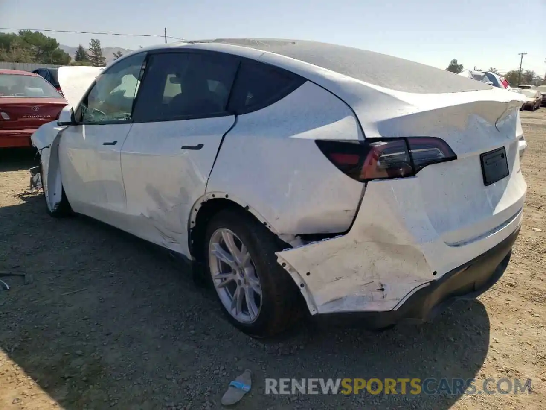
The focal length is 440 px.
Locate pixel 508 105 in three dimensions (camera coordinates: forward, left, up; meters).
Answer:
(2.43, -1.31, 0.55)

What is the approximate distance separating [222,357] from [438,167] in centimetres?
157

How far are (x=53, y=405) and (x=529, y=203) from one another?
5361 millimetres

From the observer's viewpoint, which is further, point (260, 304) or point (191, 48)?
point (191, 48)

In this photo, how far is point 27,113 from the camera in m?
7.30

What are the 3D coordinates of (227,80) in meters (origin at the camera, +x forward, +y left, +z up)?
(2.66, 0.28, 0.76)

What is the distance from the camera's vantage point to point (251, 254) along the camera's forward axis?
2344 millimetres

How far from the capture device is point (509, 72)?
6844 centimetres

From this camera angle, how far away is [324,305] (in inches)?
83.4

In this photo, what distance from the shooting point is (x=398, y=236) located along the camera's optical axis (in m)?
1.91

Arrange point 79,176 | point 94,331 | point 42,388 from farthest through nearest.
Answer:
point 79,176, point 94,331, point 42,388

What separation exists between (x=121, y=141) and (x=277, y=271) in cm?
179

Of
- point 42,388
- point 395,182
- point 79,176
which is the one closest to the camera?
point 395,182

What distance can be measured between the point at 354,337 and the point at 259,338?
1.96ft

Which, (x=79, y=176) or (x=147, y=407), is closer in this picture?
(x=147, y=407)

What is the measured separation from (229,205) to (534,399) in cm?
186

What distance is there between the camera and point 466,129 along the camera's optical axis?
7.13 ft

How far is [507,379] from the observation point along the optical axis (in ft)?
7.54

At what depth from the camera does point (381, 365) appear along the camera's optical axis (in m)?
2.44

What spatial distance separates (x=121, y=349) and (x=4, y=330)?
2.73 ft

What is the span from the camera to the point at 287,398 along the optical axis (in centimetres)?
221

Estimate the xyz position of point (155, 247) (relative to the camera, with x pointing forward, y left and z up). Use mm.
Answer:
(3283, 890, -323)
